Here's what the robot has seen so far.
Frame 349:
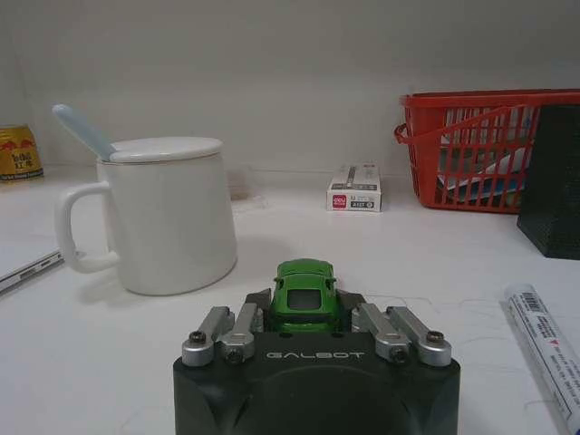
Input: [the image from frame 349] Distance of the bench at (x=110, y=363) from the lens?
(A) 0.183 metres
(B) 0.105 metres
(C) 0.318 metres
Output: A
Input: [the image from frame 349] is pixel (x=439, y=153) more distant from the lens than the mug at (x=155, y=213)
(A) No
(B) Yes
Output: B
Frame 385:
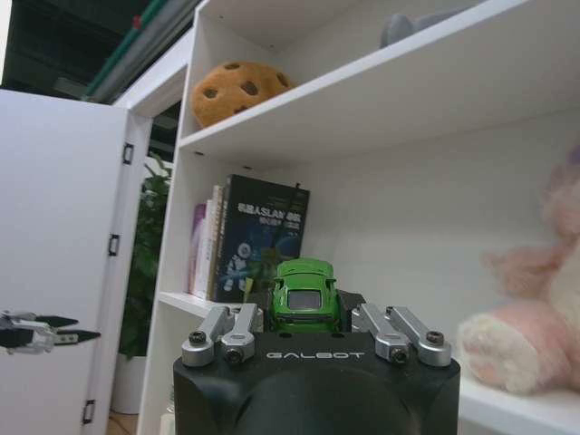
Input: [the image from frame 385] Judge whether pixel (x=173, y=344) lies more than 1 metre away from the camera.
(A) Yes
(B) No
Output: B
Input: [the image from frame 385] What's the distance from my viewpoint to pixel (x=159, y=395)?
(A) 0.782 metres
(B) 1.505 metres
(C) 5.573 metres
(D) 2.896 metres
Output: A
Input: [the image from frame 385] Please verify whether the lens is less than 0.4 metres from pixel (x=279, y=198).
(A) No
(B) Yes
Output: A
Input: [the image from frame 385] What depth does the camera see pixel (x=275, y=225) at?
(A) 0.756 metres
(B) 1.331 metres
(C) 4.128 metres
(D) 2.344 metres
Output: A
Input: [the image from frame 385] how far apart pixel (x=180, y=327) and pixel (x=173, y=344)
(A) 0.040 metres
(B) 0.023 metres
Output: A
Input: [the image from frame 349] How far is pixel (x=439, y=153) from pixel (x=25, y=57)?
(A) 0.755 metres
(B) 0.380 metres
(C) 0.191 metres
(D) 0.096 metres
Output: A
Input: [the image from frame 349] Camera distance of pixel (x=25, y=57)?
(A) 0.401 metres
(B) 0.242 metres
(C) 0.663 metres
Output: C
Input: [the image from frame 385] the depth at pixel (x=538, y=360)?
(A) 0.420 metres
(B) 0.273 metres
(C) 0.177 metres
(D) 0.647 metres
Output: B
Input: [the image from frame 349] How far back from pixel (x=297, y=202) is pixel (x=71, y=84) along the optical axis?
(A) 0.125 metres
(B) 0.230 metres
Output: B
